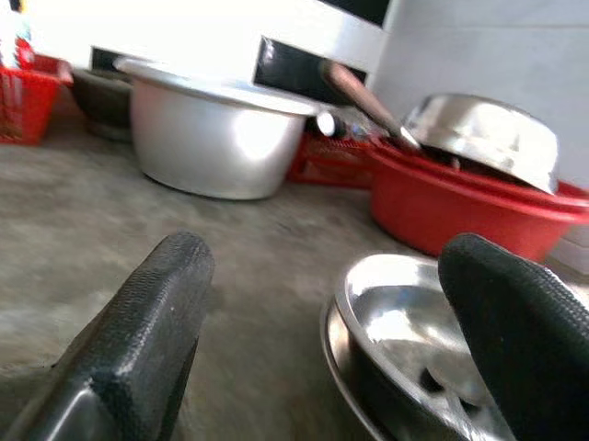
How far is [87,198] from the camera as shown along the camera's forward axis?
33.7cm

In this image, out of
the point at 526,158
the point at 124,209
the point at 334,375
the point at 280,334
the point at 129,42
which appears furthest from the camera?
the point at 129,42

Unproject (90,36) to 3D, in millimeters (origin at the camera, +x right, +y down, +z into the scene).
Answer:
(-326, -288, 589)

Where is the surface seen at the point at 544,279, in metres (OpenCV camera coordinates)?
(0.046, 0.012, 0.070)

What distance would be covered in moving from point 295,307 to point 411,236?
223 mm

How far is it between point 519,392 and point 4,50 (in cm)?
51.7

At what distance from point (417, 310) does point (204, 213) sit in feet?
0.743

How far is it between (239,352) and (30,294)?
0.120 m

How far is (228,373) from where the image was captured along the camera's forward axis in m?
0.190

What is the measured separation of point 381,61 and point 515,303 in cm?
88.8

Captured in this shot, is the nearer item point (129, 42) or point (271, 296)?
point (271, 296)

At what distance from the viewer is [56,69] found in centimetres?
51.4

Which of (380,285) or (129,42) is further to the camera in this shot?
(129,42)

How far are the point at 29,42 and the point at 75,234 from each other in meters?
0.283

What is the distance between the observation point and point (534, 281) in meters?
0.070

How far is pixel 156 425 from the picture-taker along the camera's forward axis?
6.1cm

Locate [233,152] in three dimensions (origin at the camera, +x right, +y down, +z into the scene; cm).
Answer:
(-6.6, -6.8, 39.2)

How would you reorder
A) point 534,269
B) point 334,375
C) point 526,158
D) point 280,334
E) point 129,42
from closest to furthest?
point 534,269 → point 334,375 → point 280,334 → point 526,158 → point 129,42

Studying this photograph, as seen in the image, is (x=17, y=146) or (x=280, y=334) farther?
(x=17, y=146)

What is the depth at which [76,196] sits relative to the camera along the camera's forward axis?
1.108 ft

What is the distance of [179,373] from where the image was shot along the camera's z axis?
0.071 metres

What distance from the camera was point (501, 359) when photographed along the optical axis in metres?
0.074

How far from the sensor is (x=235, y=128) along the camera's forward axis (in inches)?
14.83
